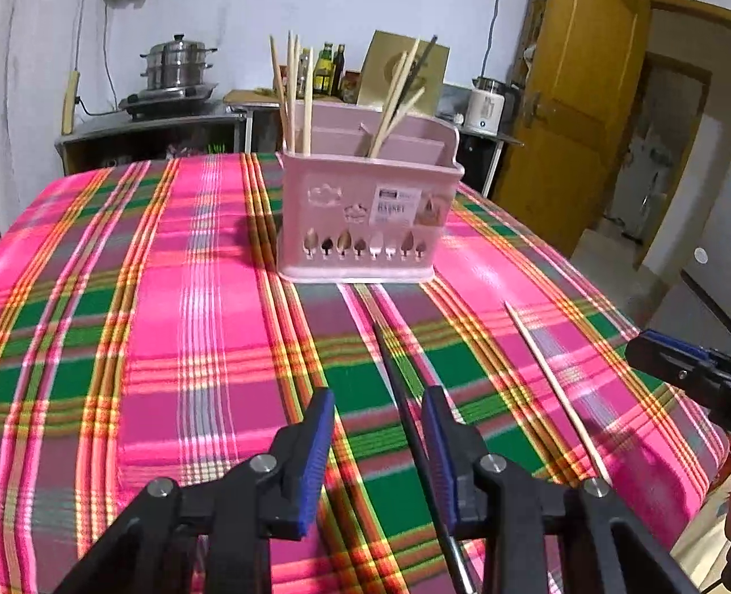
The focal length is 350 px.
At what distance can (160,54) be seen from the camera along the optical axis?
863 mm

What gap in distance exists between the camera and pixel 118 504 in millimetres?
123

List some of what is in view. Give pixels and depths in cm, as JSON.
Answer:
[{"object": "steamer pot", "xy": [176, 67], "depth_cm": 91.9}, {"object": "yellow door", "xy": [573, 104], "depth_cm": 130.5}, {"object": "table", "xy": [154, 314], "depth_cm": 23.4}, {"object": "pink plastic utensil basket", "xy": [367, 212], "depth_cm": 27.3}, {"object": "black chopstick", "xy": [408, 422], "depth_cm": 20.2}, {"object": "wooden chopstick", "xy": [554, 388], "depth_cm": 23.9}]

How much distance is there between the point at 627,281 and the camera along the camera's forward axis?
2.170 metres

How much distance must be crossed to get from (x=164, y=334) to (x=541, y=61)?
5.541ft

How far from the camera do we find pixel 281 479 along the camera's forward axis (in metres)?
0.075

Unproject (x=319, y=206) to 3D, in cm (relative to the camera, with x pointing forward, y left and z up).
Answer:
(26.1, 3.5, 6.9)

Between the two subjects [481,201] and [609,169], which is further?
[609,169]

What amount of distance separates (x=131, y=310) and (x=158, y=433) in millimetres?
118

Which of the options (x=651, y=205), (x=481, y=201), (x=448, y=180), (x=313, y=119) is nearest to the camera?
(x=448, y=180)

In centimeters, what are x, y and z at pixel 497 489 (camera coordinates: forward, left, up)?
(6.7, -3.0, -4.4)

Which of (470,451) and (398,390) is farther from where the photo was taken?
(398,390)

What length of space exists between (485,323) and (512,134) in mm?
1398

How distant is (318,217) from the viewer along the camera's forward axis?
0.267 m

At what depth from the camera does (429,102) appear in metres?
1.146

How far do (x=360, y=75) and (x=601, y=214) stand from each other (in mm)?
2961

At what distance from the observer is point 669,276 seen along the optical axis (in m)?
2.144

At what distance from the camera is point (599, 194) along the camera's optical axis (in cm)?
176.3
